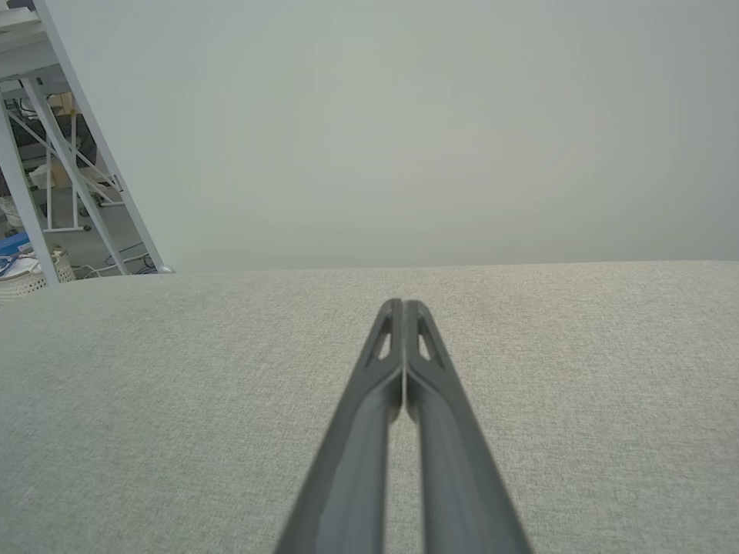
<question>Which has the lower depth value, the spot at pixel (128,256) or the spot at pixel (525,67)? Answer in JSON.</question>
<answer>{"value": "spot at pixel (525,67)"}</answer>
<question>the depth at the spot at pixel (736,422)? Use mm. Answer in JSON.</question>
<answer>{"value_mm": 212}</answer>
<question>Which is the more distant of the spot at pixel (196,127) and the spot at pixel (714,272)? Answer in JSON.</question>
<answer>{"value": "spot at pixel (196,127)"}</answer>
